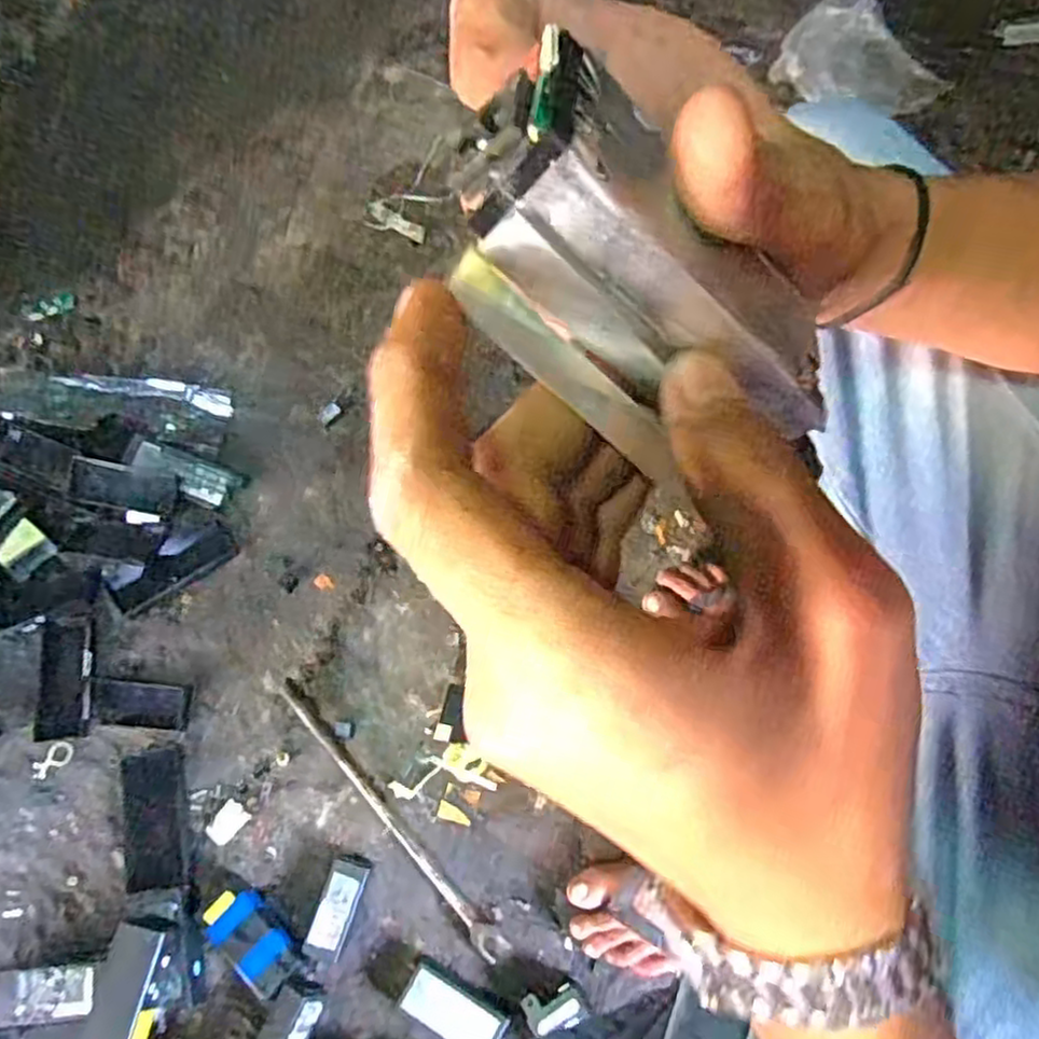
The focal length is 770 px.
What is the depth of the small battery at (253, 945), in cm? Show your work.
Opposite edges: (215, 899), (286, 977)
Real span ≈ 9.5 cm
Apparent span = sqrt((286 - 215)^2 + (977 - 899)^2) = 105 px
Depth = focal length * real span / apparent span = 770 * 9.5 / 105 = 69.7 cm
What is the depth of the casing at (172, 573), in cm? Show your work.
Opposite edges: (116, 607), (231, 529)
Real span ≈ 14.3 cm
Apparent span = sqrt((231 - 116)^2 + (607 - 529)^2) = 139 px
Depth = focal length * real span / apparent span = 770 * 14.3 / 139 = 79.2 cm
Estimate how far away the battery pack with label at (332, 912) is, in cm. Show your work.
Opposite edges: (355, 859), (318, 964)
Real span ≈ 10.2 cm
Apparent span = sqrt((355 - 318)^2 + (964 - 859)^2) = 111 px
Depth = focal length * real span / apparent span = 770 * 10.2 / 111 = 70.8 cm
